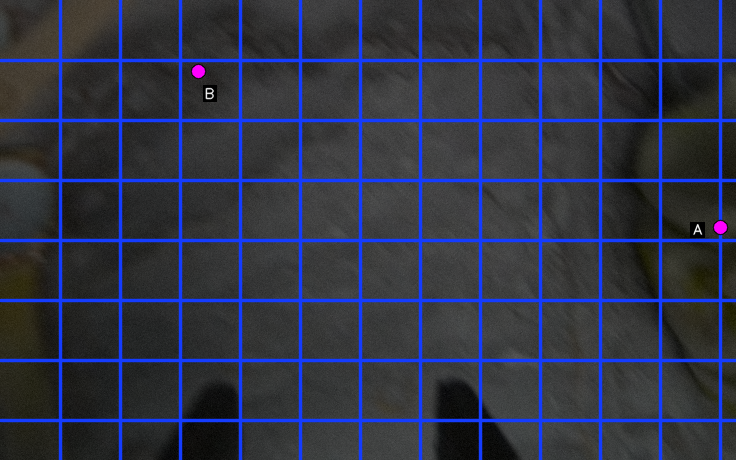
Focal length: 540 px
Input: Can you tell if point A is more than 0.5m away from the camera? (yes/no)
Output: no
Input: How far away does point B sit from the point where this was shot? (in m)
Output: about 0.201m
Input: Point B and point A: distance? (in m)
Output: about 0.212m
